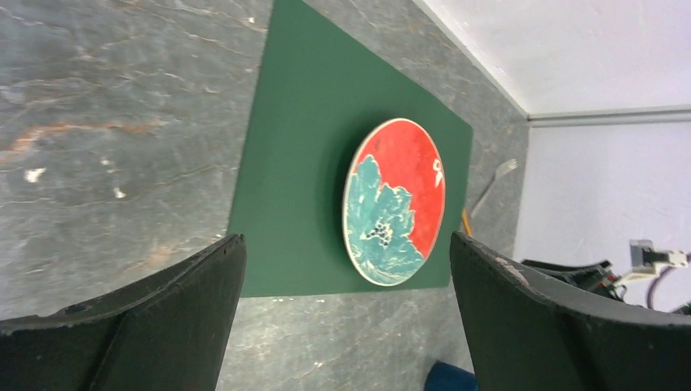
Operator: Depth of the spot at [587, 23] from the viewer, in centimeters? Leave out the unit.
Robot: 52.1
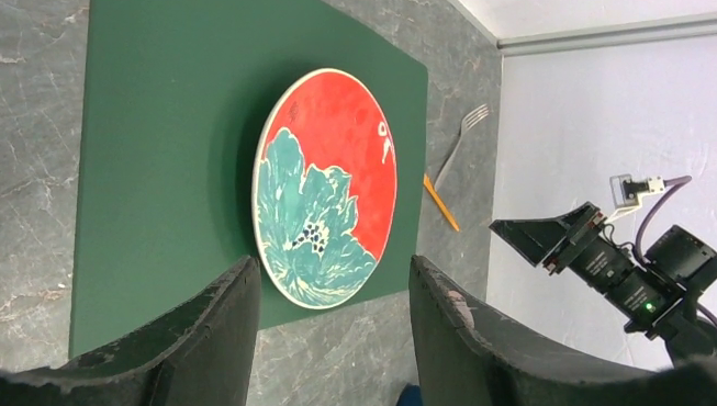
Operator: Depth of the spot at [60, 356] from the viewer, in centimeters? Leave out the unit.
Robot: 26.4
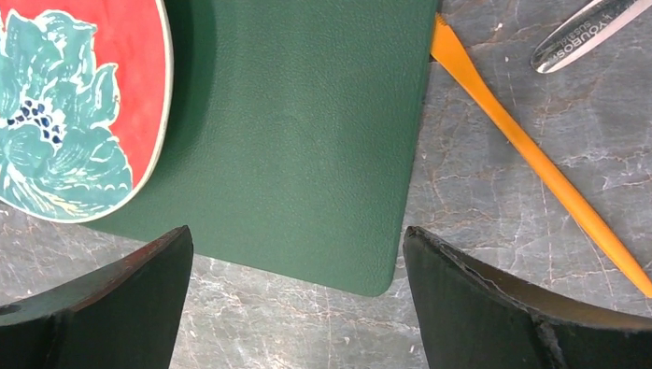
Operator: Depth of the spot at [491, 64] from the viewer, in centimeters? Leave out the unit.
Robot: 18.7
